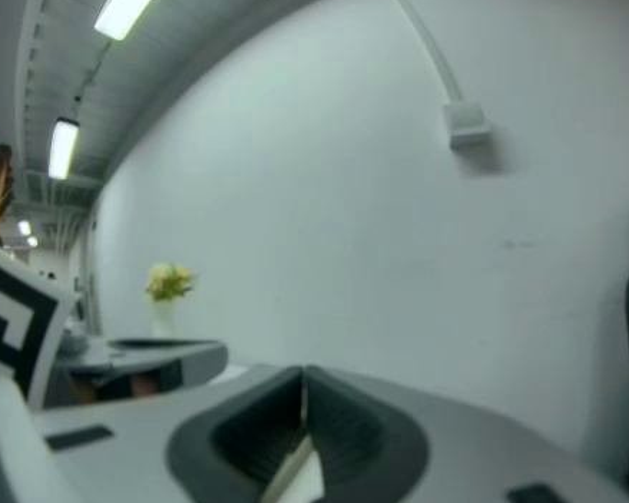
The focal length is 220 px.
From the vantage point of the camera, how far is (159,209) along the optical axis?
39.65 inches

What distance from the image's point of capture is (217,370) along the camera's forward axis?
14.6 cm

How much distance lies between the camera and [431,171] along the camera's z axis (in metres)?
0.43

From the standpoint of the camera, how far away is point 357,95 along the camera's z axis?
1.699 feet

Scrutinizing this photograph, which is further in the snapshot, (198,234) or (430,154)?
(198,234)

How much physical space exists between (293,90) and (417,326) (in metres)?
0.78

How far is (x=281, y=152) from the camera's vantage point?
2.047 ft

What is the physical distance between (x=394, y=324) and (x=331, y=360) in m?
0.18

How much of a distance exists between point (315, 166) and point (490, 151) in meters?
0.42

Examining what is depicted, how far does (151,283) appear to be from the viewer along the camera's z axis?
1.621 feet

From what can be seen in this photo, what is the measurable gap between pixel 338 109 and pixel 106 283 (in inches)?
97.11

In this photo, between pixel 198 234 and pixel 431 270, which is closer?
pixel 431 270

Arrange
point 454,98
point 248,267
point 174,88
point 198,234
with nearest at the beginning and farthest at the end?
point 454,98 < point 248,267 < point 198,234 < point 174,88

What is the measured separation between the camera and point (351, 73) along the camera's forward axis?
1.739 feet

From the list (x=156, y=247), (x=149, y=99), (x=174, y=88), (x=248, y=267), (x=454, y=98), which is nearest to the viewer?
(x=454, y=98)

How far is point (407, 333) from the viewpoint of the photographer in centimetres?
42.6

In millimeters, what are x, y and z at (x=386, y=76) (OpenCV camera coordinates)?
(197, -473, 481)

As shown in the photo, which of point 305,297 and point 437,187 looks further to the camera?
point 305,297

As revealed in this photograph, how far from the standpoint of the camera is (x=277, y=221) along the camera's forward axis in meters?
0.61

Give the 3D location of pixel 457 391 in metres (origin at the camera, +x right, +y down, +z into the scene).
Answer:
(0.307, 0.293, 0.359)

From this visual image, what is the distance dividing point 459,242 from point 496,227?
8.4 centimetres

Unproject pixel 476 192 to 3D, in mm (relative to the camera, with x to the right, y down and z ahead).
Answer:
(334, -123, 382)

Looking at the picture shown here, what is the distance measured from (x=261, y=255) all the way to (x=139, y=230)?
1.11 m
